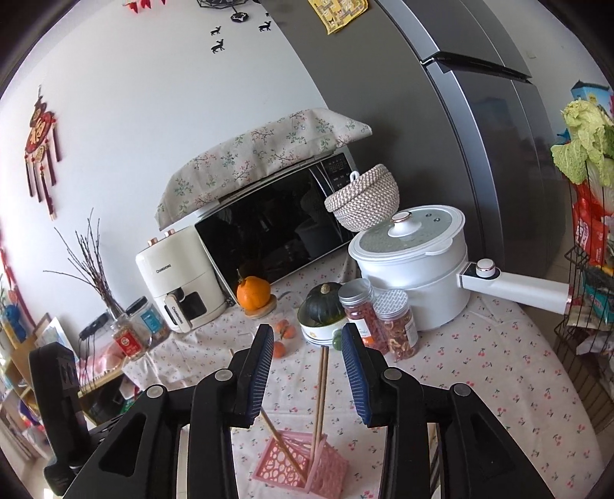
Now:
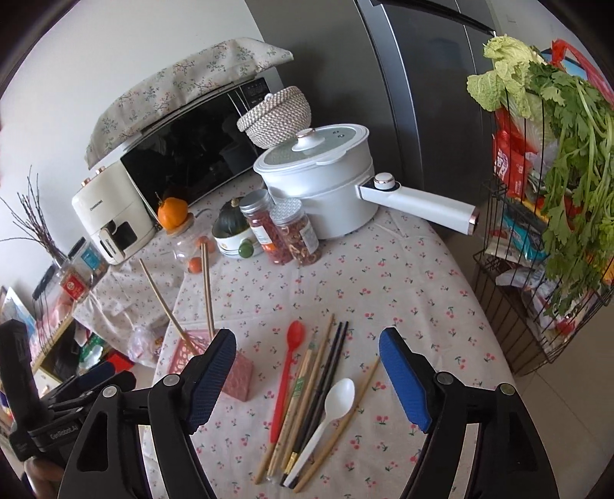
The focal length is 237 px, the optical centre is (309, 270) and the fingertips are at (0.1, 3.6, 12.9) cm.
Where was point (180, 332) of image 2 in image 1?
[273, 432]
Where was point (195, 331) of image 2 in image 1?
[290, 432]
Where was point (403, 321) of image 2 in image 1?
[506, 411]
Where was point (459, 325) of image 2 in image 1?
[556, 404]
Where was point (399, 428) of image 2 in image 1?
out of view
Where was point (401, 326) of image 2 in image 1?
[505, 415]
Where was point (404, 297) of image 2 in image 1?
[506, 386]
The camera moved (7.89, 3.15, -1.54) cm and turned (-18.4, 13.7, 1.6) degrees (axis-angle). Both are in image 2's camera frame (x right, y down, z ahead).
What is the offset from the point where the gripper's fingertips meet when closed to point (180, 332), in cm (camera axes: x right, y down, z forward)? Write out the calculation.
Match in image 1: (273, 432)
Lens distortion: too large to triangulate
Estimated depth ≈ 28.8 cm
Right of the camera ≈ -18.0 cm
Down from the camera ≈ 8.7 cm
Offset = (right, down, depth) − fingertips = (-18.0, 8.7, 28.8) − (0.1, 3.6, 12.9) = (-18.1, 5.1, 15.9) cm
If I closed now, would that point be between the fingertips? no
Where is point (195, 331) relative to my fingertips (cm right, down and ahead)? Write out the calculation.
Match in image 1: (290, 432)
Lens distortion: too large to triangulate
Estimated depth ≈ 29.0 cm
Right of the camera ≈ -15.5 cm
Down from the camera ≈ 8.3 cm
Offset = (right, down, depth) − fingertips = (-15.5, 8.3, 29.0) − (0.1, 3.6, 12.9) = (-15.6, 4.7, 16.1) cm
If I closed now, would that point be between the fingertips? no
